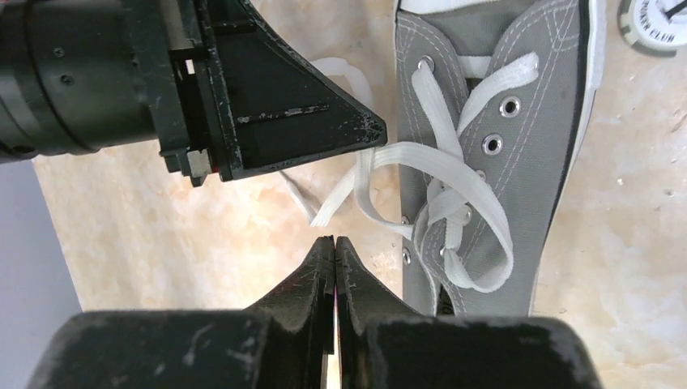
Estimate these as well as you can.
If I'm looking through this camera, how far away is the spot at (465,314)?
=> 6.2 in
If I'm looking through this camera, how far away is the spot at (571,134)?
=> 5.9 in
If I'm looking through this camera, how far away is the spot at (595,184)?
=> 6.8 in
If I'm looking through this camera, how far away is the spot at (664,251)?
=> 6.5 in
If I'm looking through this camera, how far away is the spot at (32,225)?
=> 21.0 in
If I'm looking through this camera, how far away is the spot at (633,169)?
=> 6.4 in
